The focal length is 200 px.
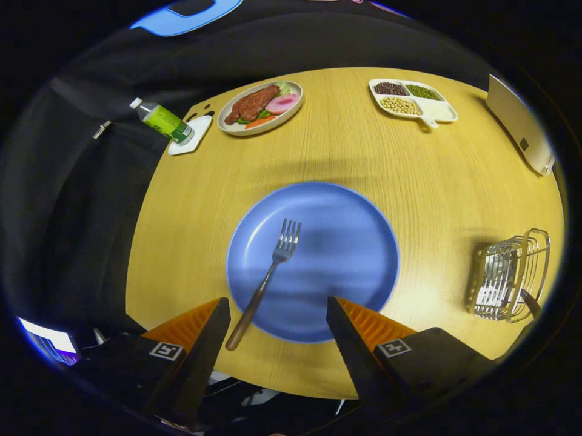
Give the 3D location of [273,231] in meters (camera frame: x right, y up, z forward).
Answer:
(-0.023, -0.020, 0.253)

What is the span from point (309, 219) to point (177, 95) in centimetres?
72.7

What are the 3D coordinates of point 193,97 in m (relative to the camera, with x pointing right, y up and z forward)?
(-0.343, 0.516, 0.530)

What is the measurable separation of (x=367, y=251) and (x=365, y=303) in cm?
6.6

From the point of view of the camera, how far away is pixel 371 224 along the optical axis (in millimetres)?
214

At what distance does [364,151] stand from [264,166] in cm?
15.9

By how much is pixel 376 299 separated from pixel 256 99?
47.2cm

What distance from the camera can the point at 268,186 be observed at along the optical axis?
294 mm

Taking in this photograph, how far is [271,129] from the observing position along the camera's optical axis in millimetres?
345

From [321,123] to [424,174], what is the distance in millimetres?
195

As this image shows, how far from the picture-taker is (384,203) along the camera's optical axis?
0.226 metres

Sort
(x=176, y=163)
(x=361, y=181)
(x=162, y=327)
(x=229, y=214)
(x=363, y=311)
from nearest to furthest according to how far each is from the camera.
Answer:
(x=162, y=327), (x=363, y=311), (x=361, y=181), (x=229, y=214), (x=176, y=163)

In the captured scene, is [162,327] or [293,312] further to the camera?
[293,312]

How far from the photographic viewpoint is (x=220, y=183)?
335 mm

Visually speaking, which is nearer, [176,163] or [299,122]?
[299,122]

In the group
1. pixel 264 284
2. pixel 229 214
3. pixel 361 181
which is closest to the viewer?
pixel 264 284

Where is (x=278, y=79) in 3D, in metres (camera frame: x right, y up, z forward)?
(-0.027, 0.467, 0.440)

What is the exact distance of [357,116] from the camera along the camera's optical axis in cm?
29.0

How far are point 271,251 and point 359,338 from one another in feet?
0.575

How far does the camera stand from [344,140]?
0.279 m

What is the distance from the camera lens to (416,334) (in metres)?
0.068

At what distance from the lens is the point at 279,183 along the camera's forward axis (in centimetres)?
29.0

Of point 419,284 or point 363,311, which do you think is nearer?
point 363,311
